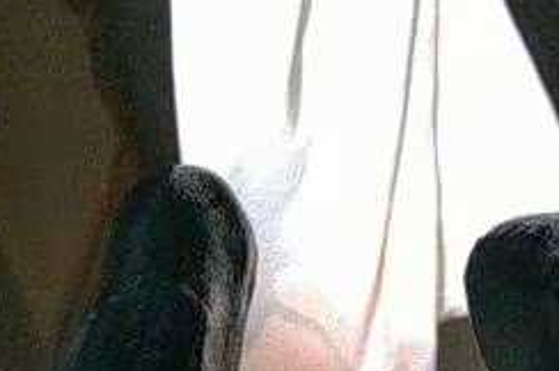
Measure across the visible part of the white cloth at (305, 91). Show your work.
Physical size ≈ 13.9 cm
Opposite edges: (178, 127), (516, 34)
Apparent size = √((516 − 178)² + (127 − 34)²) = 351 px
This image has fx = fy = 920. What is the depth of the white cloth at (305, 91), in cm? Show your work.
Depth = focal length × physical size / apparent size = 920 × 13.9 / 351 = 36.4 cm
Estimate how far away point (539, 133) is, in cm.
37.2
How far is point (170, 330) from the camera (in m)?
0.070
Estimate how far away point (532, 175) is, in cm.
38.2
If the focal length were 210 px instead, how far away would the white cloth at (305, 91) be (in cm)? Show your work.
Depth = focal length × physical size / apparent size = 210 × 13.9 / 351 = 8.3 cm
